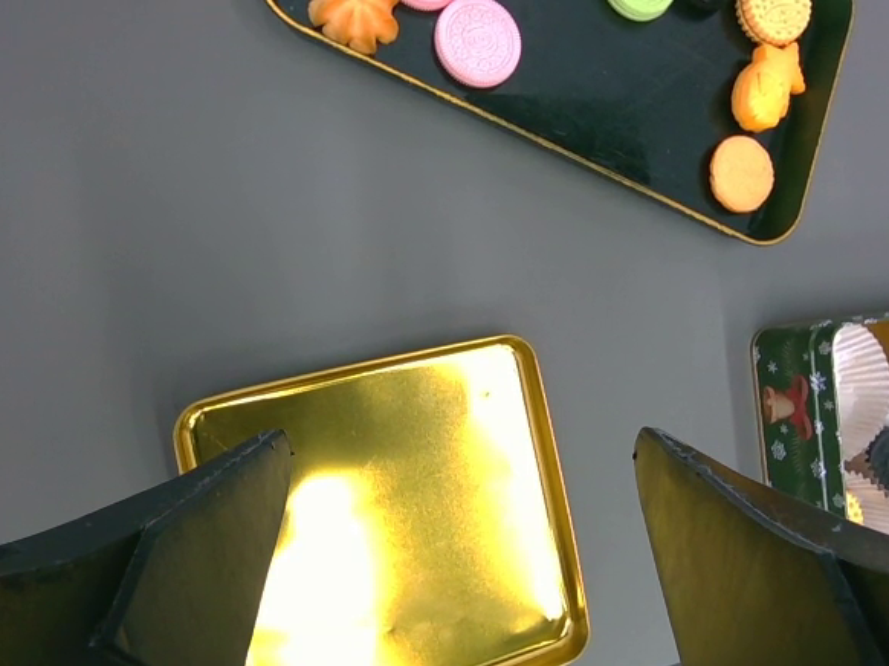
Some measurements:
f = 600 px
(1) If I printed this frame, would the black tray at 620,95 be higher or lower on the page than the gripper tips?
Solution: Higher.
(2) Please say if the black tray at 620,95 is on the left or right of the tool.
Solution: Right.
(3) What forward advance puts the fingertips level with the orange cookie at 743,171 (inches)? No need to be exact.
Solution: ~9 in.
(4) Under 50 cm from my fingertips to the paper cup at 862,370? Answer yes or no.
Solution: Yes.
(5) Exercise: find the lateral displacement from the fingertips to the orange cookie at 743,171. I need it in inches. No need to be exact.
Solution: Right by 6 in.
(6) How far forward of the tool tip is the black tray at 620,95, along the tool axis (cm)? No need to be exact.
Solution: ~24 cm.
